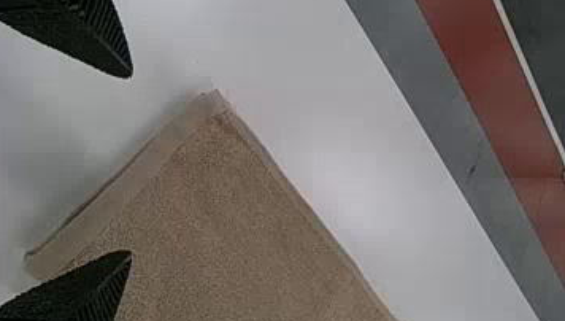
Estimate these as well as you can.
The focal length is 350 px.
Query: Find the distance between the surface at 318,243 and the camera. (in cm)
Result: 31.2 centimetres.
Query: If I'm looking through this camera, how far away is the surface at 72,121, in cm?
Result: 20.7 centimetres.
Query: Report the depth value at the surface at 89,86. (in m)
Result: 0.215 metres.
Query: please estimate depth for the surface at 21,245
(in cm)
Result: 18.7 centimetres.
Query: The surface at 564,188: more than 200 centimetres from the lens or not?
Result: Yes.
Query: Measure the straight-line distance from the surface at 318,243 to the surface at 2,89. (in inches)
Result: 10.1 inches.
